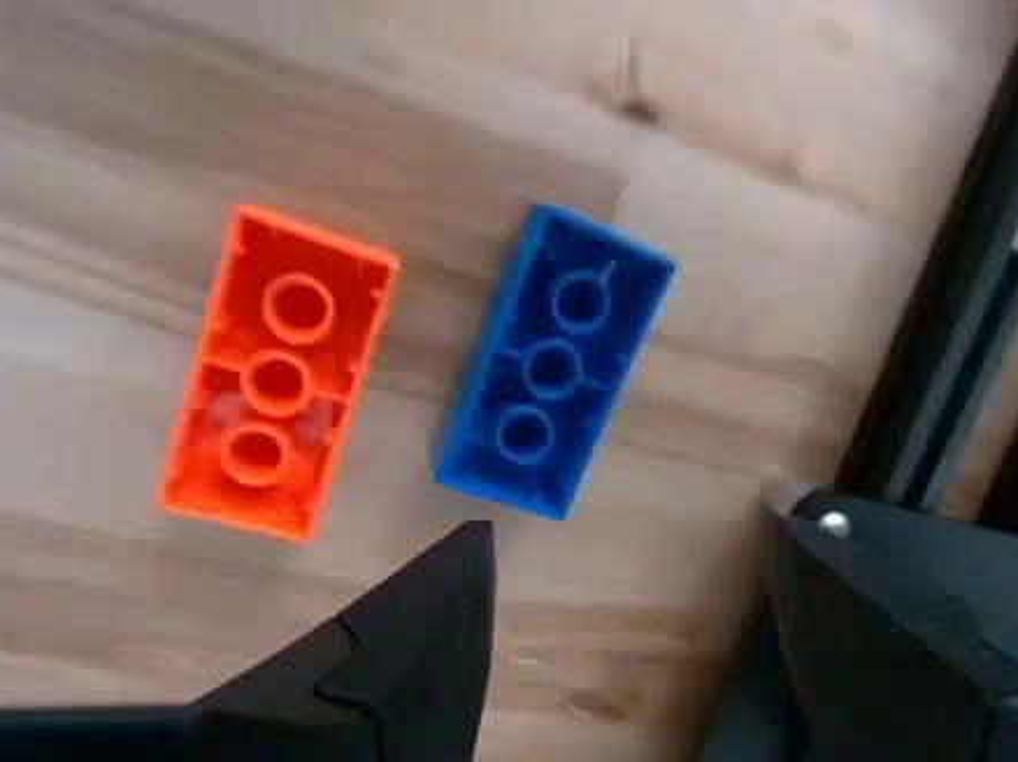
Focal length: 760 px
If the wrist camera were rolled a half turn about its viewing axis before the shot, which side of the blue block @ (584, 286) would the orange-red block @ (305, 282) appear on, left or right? right
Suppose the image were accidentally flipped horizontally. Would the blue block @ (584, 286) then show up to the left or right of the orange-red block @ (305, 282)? left
